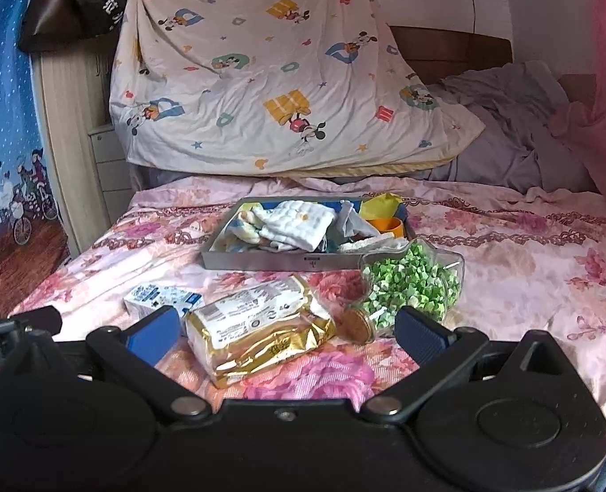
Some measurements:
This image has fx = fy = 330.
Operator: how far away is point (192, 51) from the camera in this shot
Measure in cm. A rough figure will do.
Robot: 110 cm
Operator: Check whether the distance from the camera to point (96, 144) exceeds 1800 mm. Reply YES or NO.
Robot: NO
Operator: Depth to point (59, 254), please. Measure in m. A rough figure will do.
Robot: 1.10 m
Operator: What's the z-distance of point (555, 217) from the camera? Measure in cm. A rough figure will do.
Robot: 68 cm
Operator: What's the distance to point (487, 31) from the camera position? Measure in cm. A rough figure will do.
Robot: 118 cm
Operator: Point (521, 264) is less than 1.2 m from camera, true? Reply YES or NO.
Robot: YES
